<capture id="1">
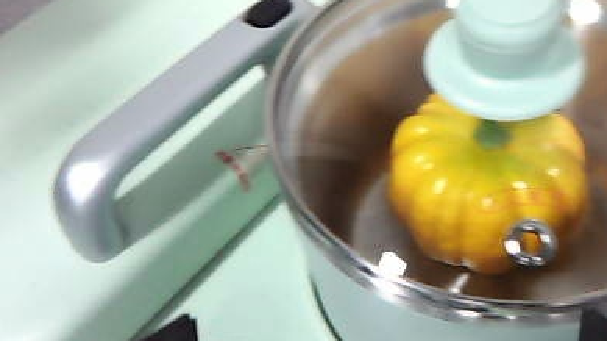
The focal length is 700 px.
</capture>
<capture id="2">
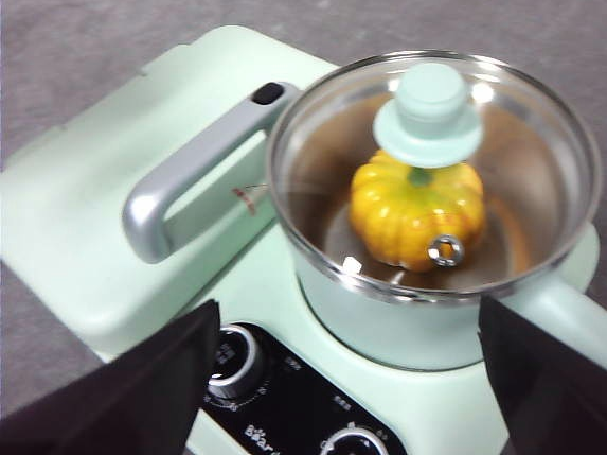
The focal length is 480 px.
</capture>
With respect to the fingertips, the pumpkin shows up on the right side of the frame.
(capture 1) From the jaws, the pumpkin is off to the right as seen in the photo.
